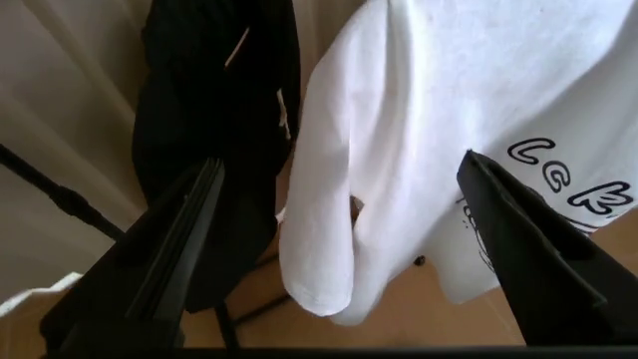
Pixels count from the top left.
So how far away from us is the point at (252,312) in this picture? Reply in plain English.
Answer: About 1195 mm.
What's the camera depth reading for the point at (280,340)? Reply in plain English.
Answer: Approximately 1130 mm.
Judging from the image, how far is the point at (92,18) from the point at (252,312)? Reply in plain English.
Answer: About 1007 mm apart.
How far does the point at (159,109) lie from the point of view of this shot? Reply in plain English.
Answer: The depth is 348 mm.
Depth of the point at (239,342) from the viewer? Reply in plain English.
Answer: 1132 mm.
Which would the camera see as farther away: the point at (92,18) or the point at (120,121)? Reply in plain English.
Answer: The point at (120,121) is the farther one.
